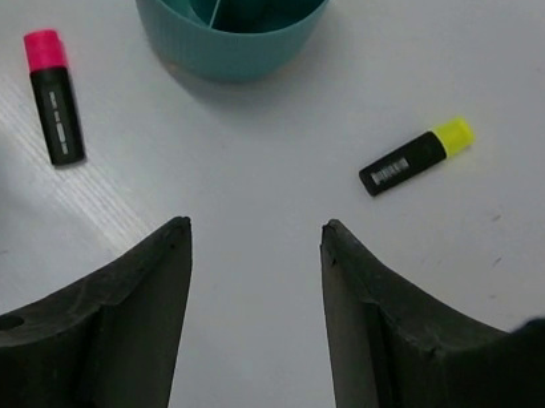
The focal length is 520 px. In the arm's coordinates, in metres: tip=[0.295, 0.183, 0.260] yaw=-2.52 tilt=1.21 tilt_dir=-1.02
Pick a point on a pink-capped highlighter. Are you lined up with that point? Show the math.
Pink-capped highlighter: pixel (55, 113)
Spot straight below the gripper: (207, 297)
Offset right in the image: about -0.118 m
Offset up in the image: about 0.127 m
Image right, in the arm's axes = (cos(yaw), sin(yaw)) = (cos(-2.52), sin(-2.52)) = (-0.813, -0.582)
Image up, in the arm's axes = (-sin(yaw), cos(yaw)) = (0.582, -0.813)
Move = offset right * image right + offset up * image up = -0.118 * (-0.813, -0.582) + 0.127 * (0.582, -0.813) = (0.170, -0.035) m
Target = tip + move = (0.295, 0.183) + (0.170, -0.035) = (0.465, 0.148) m
Distance to move = sqrt(0.170^2 + (-0.035)^2) = 0.174 m
Lined up (within 0.02 m)? 0.174 >= 0.02, so no
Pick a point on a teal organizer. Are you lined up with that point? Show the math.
Teal organizer: pixel (186, 20)
Spot straight below the gripper: (207, 297)
Offset right in the image: about -0.026 m
Offset up in the image: about 0.164 m
Image right, in the arm's axes = (cos(yaw), sin(yaw)) = (cos(-2.52), sin(-2.52)) = (-0.813, -0.582)
Image up, in the arm's axes = (-sin(yaw), cos(yaw)) = (0.582, -0.813)
Move = offset right * image right + offset up * image up = -0.026 * (-0.813, -0.582) + 0.164 * (0.582, -0.813) = (0.117, -0.118) m
Target = tip + move = (0.295, 0.183) + (0.117, -0.118) = (0.412, 0.065) m
Distance to move = sqrt(0.117^2 + (-0.118)^2) = 0.166 m
Lined up (within 0.02 m)? 0.166 >= 0.02, so no
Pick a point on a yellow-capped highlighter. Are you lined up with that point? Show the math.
Yellow-capped highlighter: pixel (416, 156)
Spot straight below the gripper: (207, 297)
Offset right in the image: about 0.164 m
Offset up in the image: about 0.114 m
Image right, in the arm's axes = (cos(yaw), sin(yaw)) = (cos(-2.52), sin(-2.52)) = (-0.813, -0.582)
Image up, in the arm's axes = (-sin(yaw), cos(yaw)) = (0.582, -0.813)
Move = offset right * image right + offset up * image up = 0.164 * (-0.813, -0.582) + 0.114 * (0.582, -0.813) = (-0.067, -0.188) m
Target = tip + move = (0.295, 0.183) + (-0.067, -0.188) = (0.228, -0.005) m
Distance to move = sqrt((-0.067)^2 + (-0.188)^2) = 0.200 m
Lined up (within 0.02 m)? 0.200 >= 0.02, so no
